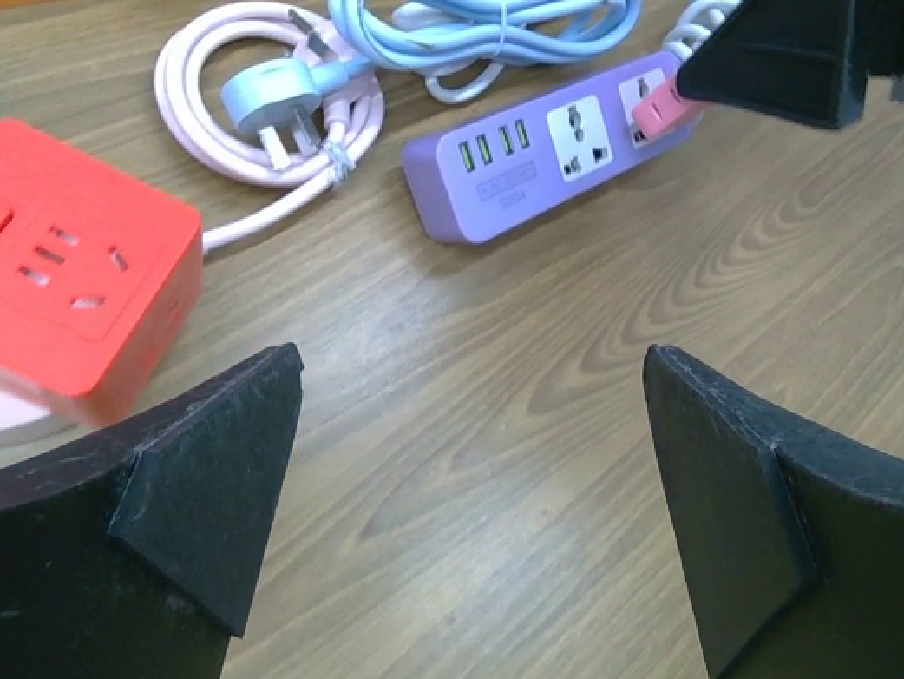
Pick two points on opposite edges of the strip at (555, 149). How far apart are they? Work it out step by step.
Real size: about 4.8 cm
Edge pixels: (536, 97), (573, 196)
Size in the image = sqrt((573 - 536)^2 + (196 - 97)^2) = 106 px
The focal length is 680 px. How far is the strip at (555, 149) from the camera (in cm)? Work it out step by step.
Distance = focal length * real size / size in the image = 680 * 4.8 / 106 = 30.8 cm
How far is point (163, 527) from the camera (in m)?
0.092
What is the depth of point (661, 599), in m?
0.304
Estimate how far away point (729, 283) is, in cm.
38.1
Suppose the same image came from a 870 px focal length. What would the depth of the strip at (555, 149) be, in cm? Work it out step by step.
Distance = focal length * real size / size in the image = 870 * 4.8 / 106 = 39.4 cm
